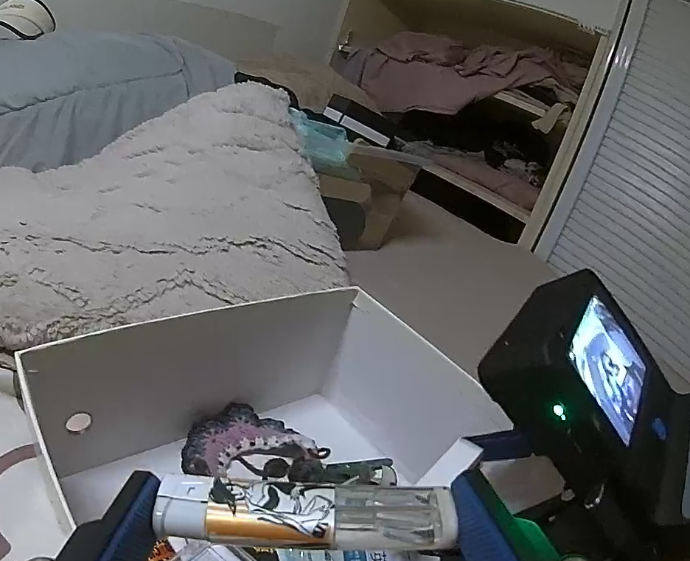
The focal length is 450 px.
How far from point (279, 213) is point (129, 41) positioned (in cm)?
54.3

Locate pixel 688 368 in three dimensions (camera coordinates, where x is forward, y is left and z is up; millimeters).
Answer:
(775, -762, -150)

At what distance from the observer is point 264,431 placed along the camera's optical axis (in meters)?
0.321

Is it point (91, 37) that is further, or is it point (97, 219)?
point (91, 37)

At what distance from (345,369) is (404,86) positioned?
3.299 feet

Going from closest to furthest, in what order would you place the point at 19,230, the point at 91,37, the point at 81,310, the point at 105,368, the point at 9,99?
the point at 105,368 → the point at 81,310 → the point at 19,230 → the point at 9,99 → the point at 91,37

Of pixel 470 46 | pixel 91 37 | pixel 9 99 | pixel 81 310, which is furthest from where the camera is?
pixel 470 46

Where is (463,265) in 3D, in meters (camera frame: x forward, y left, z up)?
(0.837, -0.223, 0.032)

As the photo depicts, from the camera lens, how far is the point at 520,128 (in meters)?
1.091

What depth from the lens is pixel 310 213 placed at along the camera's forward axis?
432 millimetres

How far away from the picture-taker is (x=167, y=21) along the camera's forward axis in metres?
0.913

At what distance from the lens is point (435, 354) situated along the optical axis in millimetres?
318

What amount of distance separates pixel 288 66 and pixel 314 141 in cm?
65.3

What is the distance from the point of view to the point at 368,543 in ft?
0.307

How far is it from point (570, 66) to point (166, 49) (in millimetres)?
942

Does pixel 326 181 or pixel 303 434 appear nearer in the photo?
pixel 303 434

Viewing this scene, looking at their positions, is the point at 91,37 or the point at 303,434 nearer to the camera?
the point at 303,434

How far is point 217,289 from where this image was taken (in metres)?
0.342

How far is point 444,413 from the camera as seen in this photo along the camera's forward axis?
314mm

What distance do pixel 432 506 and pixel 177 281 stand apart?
0.287 m

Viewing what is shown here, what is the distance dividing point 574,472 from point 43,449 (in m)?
0.199

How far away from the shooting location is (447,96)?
3.544ft

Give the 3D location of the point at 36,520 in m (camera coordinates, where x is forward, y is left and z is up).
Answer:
(0.201, 0.189, -0.141)
